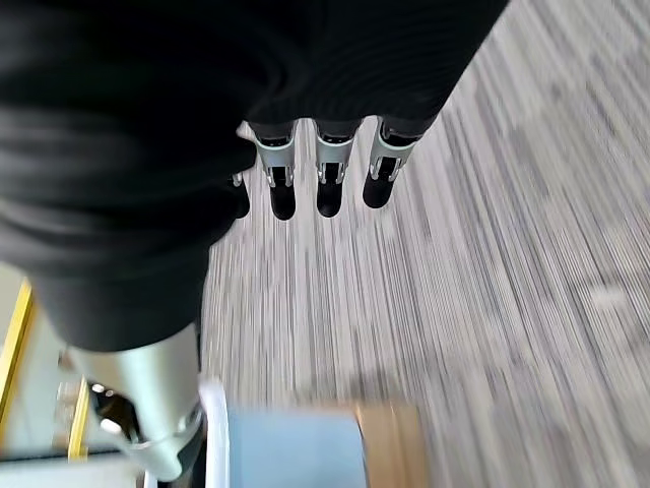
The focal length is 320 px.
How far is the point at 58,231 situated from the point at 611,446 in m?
0.620

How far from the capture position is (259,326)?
1187 mm

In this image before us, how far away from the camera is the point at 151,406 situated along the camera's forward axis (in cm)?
7.3

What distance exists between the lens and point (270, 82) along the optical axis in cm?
6.3

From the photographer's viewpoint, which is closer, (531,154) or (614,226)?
(614,226)

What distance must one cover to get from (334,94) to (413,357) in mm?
670

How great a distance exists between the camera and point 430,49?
68 millimetres

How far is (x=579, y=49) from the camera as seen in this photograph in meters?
0.505

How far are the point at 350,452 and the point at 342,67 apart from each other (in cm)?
57.7

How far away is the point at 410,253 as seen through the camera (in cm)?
70.8

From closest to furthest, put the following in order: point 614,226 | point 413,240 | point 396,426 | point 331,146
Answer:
point 331,146 → point 614,226 → point 396,426 → point 413,240

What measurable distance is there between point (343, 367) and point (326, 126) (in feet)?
2.568

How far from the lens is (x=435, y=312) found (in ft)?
2.101

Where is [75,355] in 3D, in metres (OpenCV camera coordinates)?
(-0.048, 0.019, 0.065)

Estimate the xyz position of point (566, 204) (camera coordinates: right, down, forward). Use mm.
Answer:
(394, -84, 494)

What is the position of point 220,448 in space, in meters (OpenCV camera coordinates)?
(-0.112, 0.239, 0.406)

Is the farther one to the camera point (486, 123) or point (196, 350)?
point (486, 123)

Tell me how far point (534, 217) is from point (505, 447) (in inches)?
14.75

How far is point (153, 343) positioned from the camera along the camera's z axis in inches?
2.63

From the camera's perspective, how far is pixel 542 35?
552 millimetres

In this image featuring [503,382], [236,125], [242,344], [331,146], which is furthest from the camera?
[242,344]

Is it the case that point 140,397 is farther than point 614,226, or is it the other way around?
point 614,226

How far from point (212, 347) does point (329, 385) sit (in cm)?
82.8
